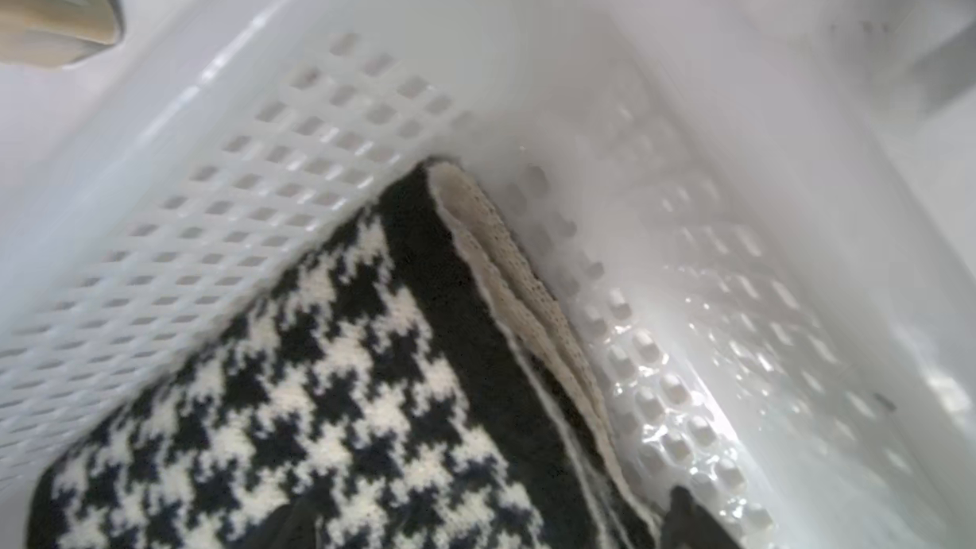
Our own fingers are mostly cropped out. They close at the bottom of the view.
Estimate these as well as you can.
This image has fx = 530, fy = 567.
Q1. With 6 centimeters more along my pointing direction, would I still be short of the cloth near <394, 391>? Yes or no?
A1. No.

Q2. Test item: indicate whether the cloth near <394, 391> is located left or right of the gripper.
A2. Left.

